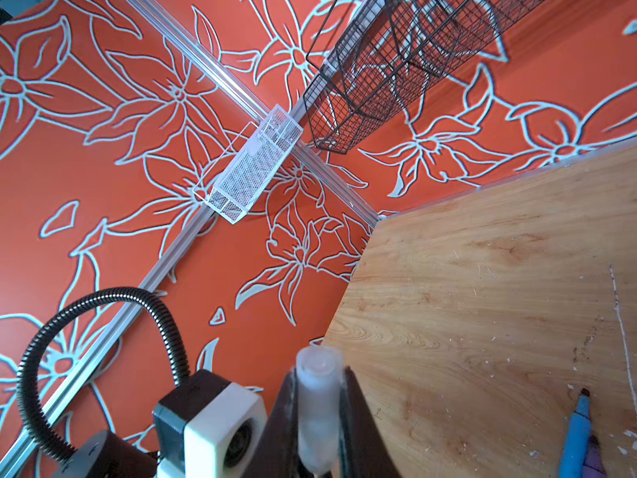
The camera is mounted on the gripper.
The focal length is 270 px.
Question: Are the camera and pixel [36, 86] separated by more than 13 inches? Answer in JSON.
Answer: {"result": true}

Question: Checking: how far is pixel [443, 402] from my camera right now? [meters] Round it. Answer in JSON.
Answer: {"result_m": 0.38}

